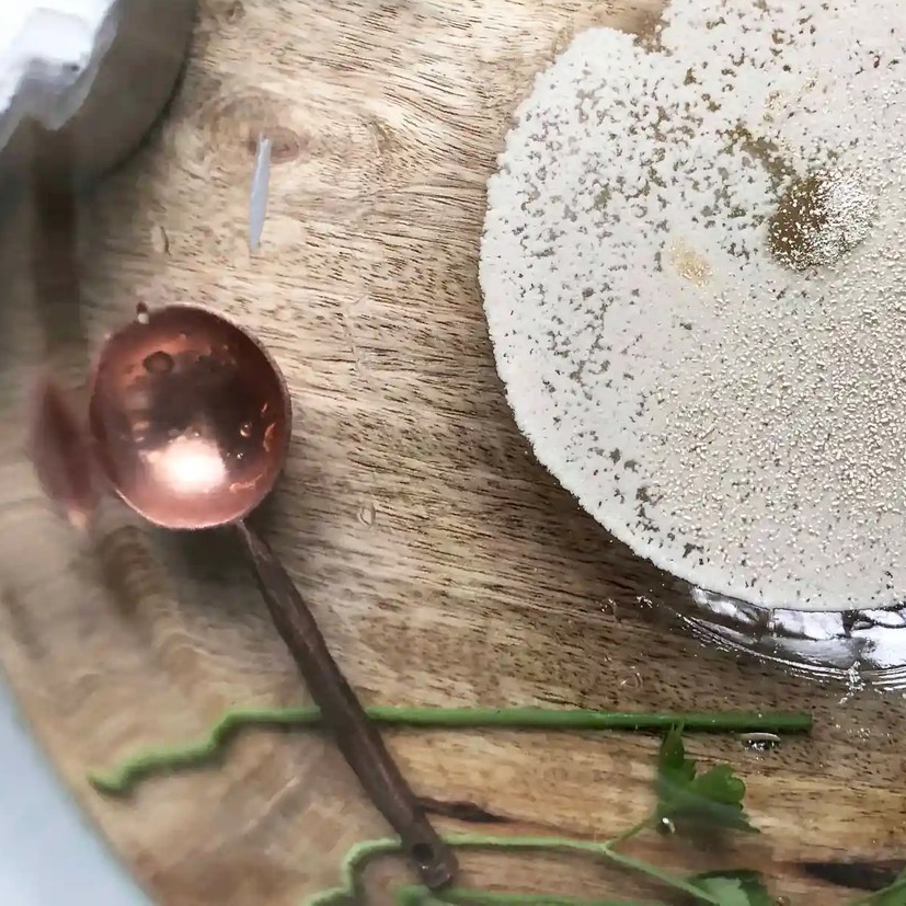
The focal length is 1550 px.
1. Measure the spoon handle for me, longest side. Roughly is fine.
8cm
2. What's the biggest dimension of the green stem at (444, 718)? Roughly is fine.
14cm
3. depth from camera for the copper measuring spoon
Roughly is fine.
30cm
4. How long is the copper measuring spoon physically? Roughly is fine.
12cm
